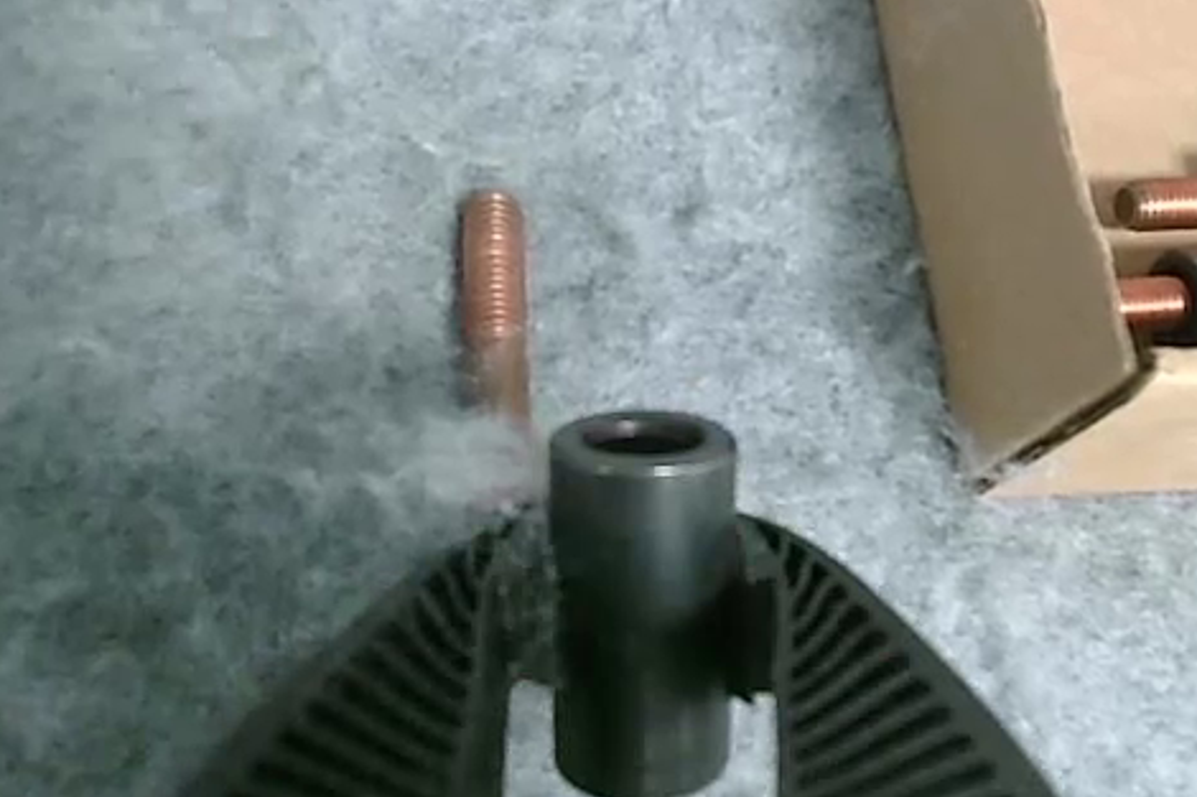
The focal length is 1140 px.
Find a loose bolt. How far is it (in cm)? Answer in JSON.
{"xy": [490, 306], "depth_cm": 17.2}
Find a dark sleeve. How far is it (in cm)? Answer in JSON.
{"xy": [643, 653], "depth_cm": 11.4}
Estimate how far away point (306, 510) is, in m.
0.157
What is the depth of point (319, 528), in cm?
15.6
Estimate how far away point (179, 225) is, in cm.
17.1
